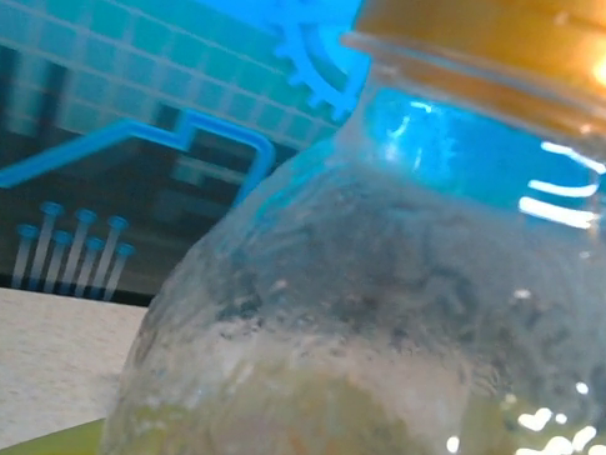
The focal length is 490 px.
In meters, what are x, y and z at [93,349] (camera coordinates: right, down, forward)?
(-0.256, 0.149, 0.592)

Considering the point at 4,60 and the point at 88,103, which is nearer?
the point at 4,60

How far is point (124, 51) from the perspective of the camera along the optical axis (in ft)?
1.580

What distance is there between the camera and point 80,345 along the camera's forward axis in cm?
58.8

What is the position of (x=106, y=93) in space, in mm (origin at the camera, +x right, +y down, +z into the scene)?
(-199, -136, 502)

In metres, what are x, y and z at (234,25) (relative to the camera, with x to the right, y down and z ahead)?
(-0.068, -0.201, 0.494)

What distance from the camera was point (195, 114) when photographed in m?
0.542

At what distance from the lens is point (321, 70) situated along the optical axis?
1.793 feet

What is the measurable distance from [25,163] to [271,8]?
30.6 centimetres

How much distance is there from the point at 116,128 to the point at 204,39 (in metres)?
0.134

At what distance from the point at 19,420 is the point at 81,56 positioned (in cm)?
36.7

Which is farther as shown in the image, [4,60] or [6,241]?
[6,241]

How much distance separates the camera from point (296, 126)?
1.912ft

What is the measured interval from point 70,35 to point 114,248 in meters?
0.261

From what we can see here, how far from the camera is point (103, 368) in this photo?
578 mm

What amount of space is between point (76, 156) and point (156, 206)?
10.7cm

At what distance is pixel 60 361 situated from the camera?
0.559m

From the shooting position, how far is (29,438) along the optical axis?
1.578 feet

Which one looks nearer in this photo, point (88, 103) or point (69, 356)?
point (88, 103)

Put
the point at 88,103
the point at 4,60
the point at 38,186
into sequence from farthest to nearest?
the point at 38,186
the point at 88,103
the point at 4,60

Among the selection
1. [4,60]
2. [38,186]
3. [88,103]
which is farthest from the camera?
[38,186]

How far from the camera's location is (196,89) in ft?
1.719

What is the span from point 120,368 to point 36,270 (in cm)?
16.4
